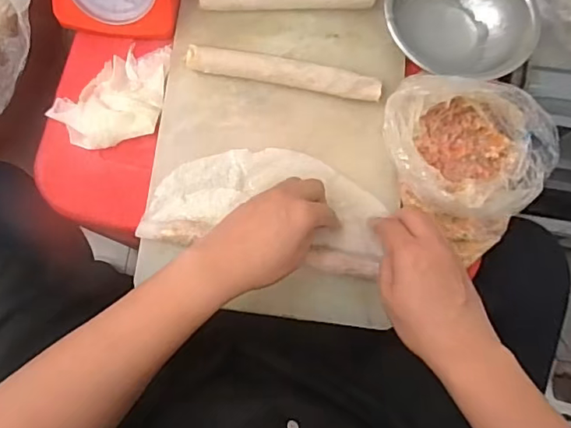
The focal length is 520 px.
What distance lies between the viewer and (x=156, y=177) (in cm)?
54.0

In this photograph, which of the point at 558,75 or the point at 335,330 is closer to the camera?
the point at 335,330

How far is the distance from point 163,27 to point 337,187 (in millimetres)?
264

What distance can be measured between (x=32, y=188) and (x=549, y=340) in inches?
22.45

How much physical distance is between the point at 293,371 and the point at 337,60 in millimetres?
339

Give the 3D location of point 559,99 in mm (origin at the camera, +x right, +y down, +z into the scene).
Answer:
(337, -148, 700)

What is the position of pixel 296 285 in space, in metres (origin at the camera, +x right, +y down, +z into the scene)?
(0.007, 0.067, 0.523)

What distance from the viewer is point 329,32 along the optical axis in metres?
0.59

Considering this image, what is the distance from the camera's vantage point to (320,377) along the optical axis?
0.54 metres

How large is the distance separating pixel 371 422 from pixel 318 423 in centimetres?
5.0

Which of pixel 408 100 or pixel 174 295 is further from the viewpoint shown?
pixel 408 100

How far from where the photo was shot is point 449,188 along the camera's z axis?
1.729 ft

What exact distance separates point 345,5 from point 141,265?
367 mm

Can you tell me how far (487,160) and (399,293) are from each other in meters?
0.21

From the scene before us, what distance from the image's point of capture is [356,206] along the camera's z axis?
55.1 centimetres

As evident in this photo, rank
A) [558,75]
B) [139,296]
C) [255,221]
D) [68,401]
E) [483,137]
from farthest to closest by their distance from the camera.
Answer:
[558,75]
[483,137]
[255,221]
[139,296]
[68,401]

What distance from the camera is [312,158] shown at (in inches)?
22.19

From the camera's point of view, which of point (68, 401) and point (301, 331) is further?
point (301, 331)

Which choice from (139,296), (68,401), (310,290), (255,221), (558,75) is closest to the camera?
(68,401)

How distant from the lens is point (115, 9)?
21.41 inches

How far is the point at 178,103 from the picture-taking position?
1.815 feet

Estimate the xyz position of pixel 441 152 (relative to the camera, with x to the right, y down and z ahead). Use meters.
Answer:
(0.156, -0.067, 0.562)

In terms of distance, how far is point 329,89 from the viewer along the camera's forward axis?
56.4 centimetres
